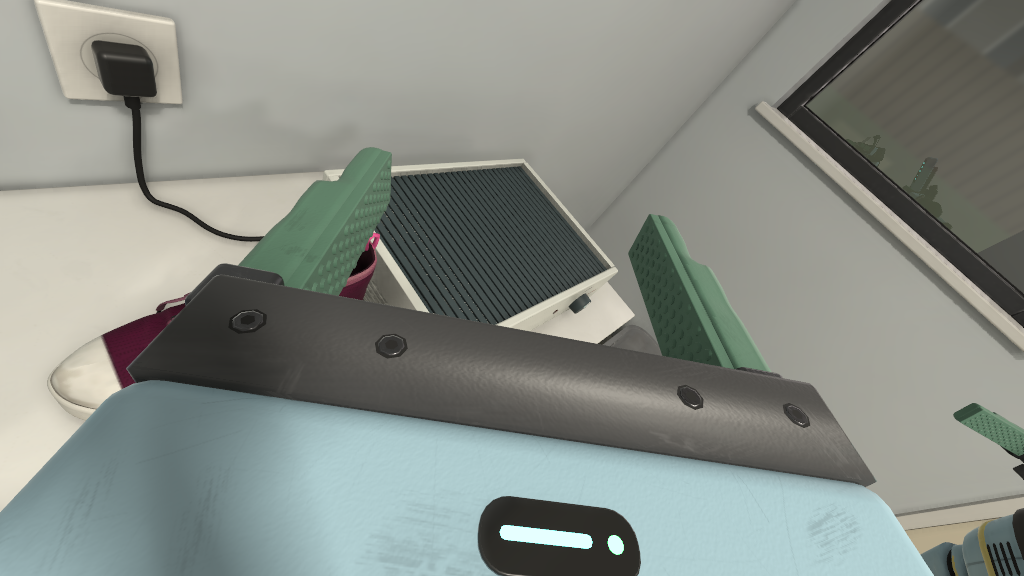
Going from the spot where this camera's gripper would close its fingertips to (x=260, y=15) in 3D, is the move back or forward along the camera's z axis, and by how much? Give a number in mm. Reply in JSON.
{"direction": "forward", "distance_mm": 241}

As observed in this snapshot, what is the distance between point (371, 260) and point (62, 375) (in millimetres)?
232

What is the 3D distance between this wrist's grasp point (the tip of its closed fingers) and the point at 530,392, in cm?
10.2

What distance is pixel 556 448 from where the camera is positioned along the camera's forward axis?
5.3 centimetres

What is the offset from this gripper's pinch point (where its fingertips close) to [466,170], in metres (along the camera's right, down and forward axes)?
(-0.077, -0.160, 0.485)

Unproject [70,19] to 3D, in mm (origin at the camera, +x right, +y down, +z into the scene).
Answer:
(-350, -213, 309)

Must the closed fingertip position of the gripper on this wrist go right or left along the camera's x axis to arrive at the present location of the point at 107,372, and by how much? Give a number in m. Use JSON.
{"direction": "left", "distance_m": 0.309}

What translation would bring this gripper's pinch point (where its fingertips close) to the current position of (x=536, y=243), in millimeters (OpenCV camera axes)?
(35, -39, 462)

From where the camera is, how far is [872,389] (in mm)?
1290

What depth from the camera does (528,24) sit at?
0.61m

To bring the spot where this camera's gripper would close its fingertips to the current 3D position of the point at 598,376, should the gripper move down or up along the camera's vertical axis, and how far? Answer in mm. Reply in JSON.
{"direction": "down", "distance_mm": 46}

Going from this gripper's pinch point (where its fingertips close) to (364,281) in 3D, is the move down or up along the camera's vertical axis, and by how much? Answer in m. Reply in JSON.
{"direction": "down", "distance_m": 0.025}

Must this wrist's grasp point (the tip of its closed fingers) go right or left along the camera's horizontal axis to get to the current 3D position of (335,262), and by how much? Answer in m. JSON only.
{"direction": "left", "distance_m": 0.048}

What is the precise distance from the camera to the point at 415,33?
0.51 m

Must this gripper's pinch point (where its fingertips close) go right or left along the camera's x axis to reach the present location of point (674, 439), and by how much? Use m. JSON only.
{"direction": "right", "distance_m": 0.022}

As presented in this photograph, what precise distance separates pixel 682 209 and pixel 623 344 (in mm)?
623

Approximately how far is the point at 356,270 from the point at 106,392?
8.39 inches

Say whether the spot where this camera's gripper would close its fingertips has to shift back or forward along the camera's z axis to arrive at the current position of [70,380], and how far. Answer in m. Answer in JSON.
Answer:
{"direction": "forward", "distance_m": 0.134}

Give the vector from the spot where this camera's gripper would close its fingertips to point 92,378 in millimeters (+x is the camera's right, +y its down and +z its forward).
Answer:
(-314, 98, 139)

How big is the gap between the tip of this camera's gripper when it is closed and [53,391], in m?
0.38
